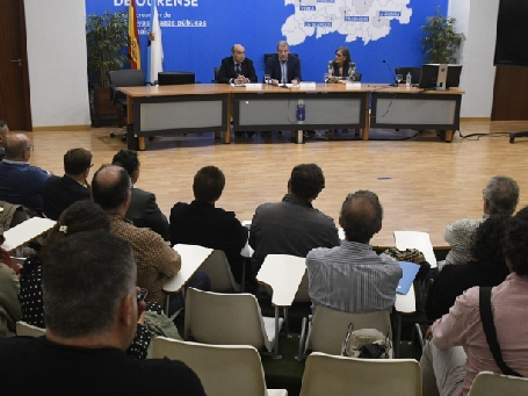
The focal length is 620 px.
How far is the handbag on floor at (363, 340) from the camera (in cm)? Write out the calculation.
Edge pixels: (341, 345), (393, 352)
Physical span ≈ 19.9 cm
Apparent span = √((393 - 341)² + (352 - 345)²) = 52 px
Depth = focal length × physical span / apparent span = 620 × 19.9 / 52 = 237.3 cm
